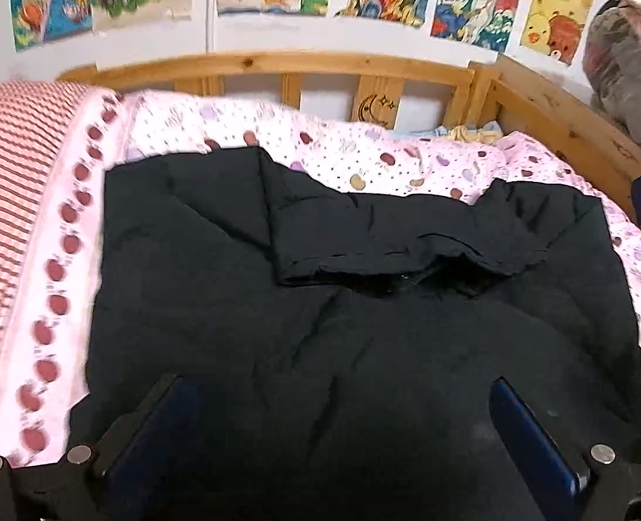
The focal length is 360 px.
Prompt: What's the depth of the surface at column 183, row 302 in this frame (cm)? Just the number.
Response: 20.8

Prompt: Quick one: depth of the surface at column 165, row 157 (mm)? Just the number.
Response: 282

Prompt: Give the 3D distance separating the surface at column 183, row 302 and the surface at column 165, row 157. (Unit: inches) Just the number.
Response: 5.7

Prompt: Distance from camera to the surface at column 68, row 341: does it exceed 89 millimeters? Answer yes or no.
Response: Yes

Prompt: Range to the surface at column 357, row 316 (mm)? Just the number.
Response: 230

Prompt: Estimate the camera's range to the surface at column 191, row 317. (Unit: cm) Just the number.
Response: 20.3

